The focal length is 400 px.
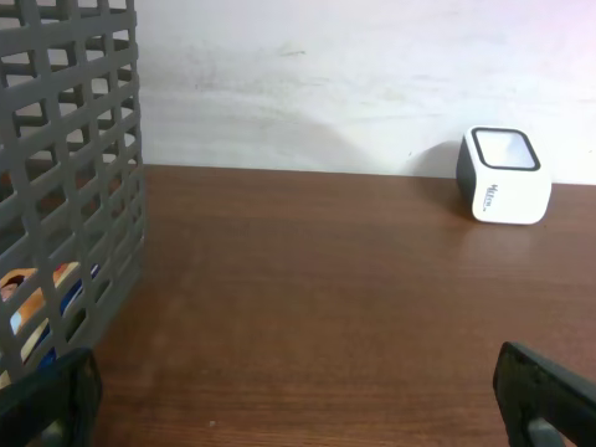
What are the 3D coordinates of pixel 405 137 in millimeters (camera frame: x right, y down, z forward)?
(160, -129, 600)

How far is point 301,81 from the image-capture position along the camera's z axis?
0.57 m

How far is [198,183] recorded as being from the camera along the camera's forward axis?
57.6 centimetres

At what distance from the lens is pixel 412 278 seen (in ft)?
1.32

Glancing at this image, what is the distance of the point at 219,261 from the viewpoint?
0.42 m

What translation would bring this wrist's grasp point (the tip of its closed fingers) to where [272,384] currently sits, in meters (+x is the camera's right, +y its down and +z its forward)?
(-0.018, 0.082, 0.194)

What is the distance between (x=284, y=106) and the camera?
1.929ft

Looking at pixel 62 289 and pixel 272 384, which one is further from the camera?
pixel 272 384

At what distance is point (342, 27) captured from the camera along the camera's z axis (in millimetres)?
531

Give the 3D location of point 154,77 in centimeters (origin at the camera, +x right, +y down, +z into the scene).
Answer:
(-20.6, -21.0, 57.8)

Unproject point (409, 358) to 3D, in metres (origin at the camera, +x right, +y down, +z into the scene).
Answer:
(0.087, 0.105, 0.313)

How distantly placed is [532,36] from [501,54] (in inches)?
1.62

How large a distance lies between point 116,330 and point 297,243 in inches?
7.94

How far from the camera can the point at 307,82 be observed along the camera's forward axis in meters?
0.57

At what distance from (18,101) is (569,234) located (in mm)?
552

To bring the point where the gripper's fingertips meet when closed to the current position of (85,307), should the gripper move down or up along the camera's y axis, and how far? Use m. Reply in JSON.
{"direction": "down", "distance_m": 0.023}

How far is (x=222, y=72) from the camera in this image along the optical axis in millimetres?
570

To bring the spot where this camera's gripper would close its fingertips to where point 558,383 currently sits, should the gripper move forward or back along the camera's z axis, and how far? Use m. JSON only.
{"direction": "back", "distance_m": 0.020}

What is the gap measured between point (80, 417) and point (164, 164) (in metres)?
0.60

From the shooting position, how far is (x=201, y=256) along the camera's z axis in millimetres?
423

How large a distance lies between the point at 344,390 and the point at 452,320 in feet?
0.41

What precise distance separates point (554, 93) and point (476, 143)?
15.1 cm

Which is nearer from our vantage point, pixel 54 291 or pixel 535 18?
pixel 54 291

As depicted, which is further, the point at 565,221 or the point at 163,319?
the point at 565,221

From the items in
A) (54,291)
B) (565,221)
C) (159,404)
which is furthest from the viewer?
(565,221)

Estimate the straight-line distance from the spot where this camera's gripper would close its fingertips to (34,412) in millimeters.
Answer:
52

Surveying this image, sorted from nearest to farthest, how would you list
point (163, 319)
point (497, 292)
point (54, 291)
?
point (54, 291) → point (163, 319) → point (497, 292)
